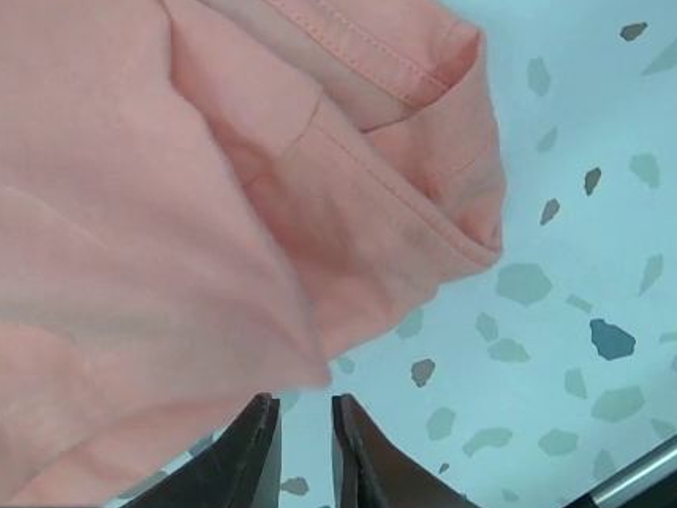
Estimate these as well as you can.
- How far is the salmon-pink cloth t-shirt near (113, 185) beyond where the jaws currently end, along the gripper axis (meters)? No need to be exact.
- Roughly 0.07 meters.
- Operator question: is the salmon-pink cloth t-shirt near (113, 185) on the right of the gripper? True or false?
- False
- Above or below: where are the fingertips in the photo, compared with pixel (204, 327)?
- Below.
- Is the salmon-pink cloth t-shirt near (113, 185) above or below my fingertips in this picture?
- Above.
